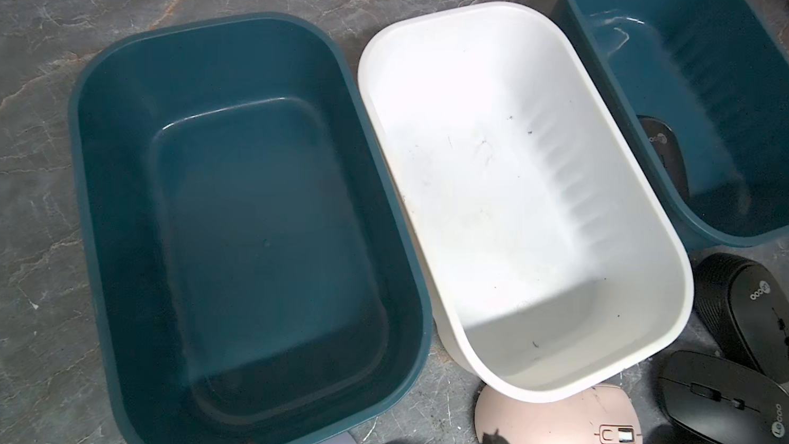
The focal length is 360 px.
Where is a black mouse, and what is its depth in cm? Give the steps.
Pixel: (720, 399)
Endpoints: (710, 442), (752, 369)
Span in the image = √((752 - 710)² + (442 - 369)²) = 84 px
Real span ≈ 5.8 cm
Distance = focal length × real span / span in the image = 360 × 5.8 / 84 = 24.9 cm
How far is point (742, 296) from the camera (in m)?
0.263
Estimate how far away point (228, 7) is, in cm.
31.1
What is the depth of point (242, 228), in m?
0.258
